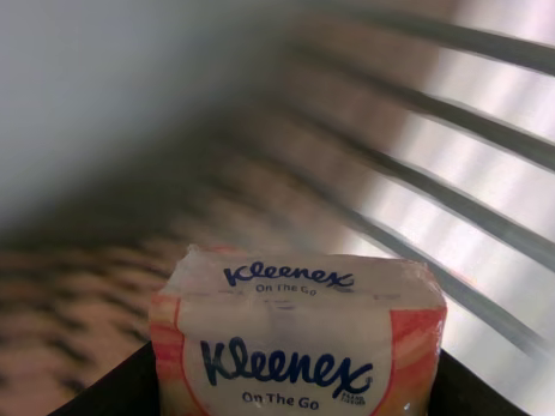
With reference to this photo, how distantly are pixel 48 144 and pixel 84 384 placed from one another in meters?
0.127

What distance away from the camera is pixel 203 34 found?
0.232 m

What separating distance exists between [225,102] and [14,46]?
11.9 centimetres

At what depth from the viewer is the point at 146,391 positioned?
0.242ft

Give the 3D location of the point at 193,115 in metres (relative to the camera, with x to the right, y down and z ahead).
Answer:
(-0.055, -0.060, 0.256)

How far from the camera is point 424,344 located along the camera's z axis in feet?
0.199

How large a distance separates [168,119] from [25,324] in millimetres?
137

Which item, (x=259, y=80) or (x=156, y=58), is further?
(x=259, y=80)

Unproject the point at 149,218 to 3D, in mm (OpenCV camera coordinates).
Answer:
(-90, 8, 275)

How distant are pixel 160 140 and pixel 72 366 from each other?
0.452 feet

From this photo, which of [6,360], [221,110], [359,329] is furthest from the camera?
[221,110]

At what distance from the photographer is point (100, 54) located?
8.18 inches

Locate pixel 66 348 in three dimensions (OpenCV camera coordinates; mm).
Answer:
(-102, 68, 188)

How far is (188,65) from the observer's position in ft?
0.780

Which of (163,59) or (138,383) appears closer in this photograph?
(138,383)

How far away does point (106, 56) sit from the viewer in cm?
21.0

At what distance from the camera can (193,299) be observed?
65 mm

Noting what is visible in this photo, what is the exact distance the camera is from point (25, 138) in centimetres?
20.8

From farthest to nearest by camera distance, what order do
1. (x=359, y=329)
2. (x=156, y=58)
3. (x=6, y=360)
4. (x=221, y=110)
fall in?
1. (x=221, y=110)
2. (x=156, y=58)
3. (x=6, y=360)
4. (x=359, y=329)

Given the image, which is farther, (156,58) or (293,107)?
(293,107)

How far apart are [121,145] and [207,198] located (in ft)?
0.244

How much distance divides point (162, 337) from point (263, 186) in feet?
0.736

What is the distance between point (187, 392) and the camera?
6.4 cm
